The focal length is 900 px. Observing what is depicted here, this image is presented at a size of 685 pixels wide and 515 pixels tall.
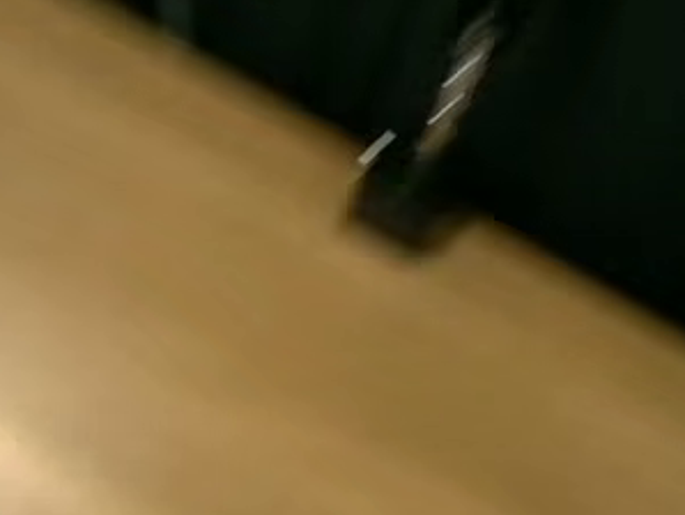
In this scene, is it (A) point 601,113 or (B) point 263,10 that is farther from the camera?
(B) point 263,10

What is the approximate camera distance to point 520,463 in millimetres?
422

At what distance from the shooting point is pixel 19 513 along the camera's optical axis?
36.3cm

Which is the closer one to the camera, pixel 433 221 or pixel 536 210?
pixel 433 221

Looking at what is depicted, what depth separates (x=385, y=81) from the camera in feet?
1.851

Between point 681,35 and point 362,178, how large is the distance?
196 mm

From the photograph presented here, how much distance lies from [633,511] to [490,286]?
0.135 m

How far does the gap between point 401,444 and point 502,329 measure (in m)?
0.090

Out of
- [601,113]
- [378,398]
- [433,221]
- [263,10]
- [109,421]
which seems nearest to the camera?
[109,421]

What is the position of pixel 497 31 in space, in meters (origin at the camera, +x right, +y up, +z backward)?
(0.074, 0.108, -0.417)

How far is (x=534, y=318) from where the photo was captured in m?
0.474

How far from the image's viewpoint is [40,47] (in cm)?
51.0

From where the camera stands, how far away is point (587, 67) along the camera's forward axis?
525 mm

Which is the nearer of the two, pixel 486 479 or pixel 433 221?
pixel 486 479

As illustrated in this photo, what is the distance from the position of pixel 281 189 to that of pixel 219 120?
0.058 metres

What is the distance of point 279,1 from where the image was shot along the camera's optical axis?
566 mm

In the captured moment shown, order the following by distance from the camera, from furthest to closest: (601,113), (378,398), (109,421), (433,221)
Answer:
(601,113), (433,221), (378,398), (109,421)

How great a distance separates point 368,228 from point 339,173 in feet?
0.144

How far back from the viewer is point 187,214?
18.30 inches

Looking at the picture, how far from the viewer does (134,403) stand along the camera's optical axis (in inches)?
15.73

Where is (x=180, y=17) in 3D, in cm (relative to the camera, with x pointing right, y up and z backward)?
(-10.8, 16.2, -60.2)

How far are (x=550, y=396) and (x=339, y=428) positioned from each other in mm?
112

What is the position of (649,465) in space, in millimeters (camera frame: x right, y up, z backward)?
(152, -103, -436)
